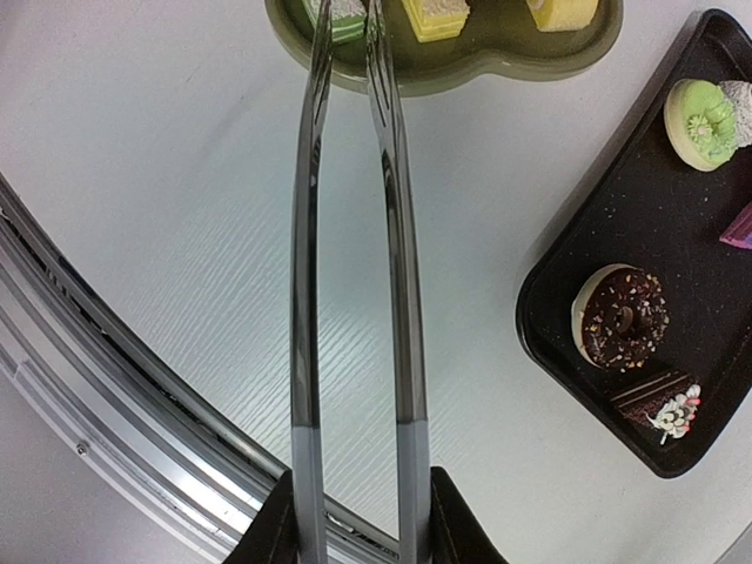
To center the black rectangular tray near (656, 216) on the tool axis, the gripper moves 0.208 metres right and 0.026 metres up.
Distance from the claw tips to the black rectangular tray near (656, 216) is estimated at 0.268 metres.
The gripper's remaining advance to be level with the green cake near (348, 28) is 0.201 metres.
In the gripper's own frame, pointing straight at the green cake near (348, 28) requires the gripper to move up.
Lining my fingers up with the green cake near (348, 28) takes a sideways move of 0.009 metres left.
